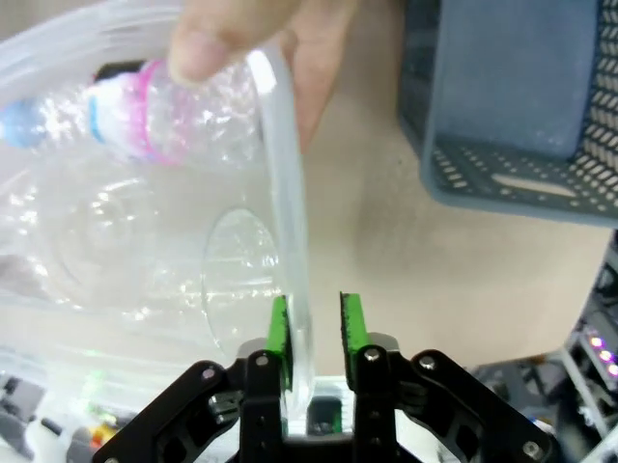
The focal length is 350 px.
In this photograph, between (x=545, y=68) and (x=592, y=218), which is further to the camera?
(x=545, y=68)

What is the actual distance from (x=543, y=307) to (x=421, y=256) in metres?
0.207

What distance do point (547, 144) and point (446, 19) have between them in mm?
221

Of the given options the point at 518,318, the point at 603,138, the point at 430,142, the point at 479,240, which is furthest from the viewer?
the point at 518,318

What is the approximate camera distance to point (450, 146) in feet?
0.891

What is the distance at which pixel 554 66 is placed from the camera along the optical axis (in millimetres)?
243

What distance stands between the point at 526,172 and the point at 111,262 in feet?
1.309

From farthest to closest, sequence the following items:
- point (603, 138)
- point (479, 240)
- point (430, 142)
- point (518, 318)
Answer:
point (518, 318) → point (479, 240) → point (603, 138) → point (430, 142)

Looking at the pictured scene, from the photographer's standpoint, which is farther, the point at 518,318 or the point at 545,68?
the point at 518,318

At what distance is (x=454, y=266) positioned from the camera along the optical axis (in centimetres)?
35.4

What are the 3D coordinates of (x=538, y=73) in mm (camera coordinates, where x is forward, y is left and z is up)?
(249, -211, 152)

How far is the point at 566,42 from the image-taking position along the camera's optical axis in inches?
9.02

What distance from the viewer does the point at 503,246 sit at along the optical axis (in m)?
0.341

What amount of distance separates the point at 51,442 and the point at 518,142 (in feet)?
3.236

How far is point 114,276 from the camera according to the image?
0.333 metres

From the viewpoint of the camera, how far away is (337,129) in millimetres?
288

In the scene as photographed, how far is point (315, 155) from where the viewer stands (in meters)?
0.300

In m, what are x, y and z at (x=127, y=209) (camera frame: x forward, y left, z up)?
(0.299, 0.170, 0.027)

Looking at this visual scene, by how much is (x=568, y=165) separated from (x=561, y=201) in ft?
0.407

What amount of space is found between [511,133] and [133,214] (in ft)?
1.185

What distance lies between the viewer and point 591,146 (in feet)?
0.833

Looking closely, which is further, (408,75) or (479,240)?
(479,240)

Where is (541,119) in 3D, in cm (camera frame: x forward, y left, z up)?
(27.0, -22.1, 11.4)
